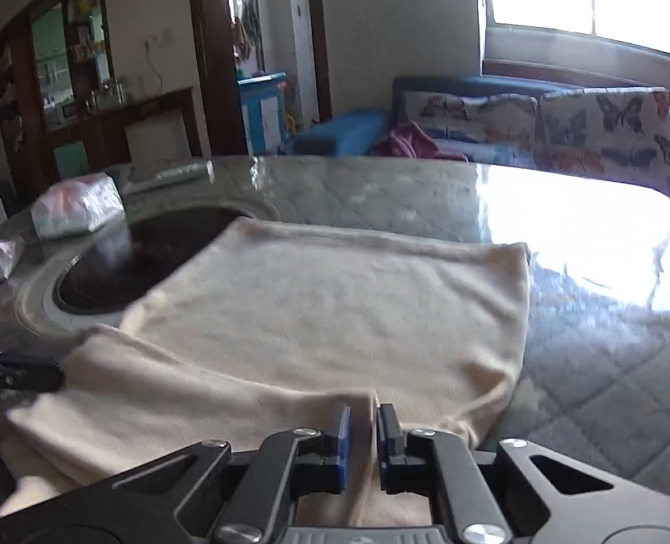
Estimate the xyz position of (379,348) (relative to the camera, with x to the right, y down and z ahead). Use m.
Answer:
(0.026, 0.044, 0.236)

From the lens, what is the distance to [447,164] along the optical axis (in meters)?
0.56

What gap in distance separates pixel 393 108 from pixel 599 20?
5.059 feet

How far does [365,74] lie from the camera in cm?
191.5

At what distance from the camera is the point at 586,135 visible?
1414 millimetres

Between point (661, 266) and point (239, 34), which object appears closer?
point (661, 266)

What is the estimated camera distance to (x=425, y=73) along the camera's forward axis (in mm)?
1804

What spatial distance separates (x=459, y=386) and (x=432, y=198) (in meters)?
0.29

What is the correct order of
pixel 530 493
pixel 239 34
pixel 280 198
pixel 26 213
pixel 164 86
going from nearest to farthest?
pixel 530 493 < pixel 280 198 < pixel 26 213 < pixel 164 86 < pixel 239 34

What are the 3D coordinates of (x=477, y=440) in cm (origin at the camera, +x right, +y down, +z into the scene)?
(6.3, 7.4, 16.5)

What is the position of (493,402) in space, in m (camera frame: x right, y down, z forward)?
(0.075, 0.061, 0.178)

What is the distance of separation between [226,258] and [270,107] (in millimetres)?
3260

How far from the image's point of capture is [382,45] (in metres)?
1.81

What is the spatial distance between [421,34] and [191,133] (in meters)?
1.50

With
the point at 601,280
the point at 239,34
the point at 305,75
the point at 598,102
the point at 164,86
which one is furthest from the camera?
the point at 305,75

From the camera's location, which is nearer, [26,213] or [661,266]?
[661,266]

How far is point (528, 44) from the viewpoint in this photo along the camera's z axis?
198.4cm

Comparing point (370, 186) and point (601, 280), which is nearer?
point (601, 280)

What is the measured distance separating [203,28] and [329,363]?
2.51m

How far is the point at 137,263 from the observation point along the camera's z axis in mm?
396

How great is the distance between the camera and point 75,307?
334 mm

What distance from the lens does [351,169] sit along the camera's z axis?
22.48 inches

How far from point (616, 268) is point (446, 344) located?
0.19 m
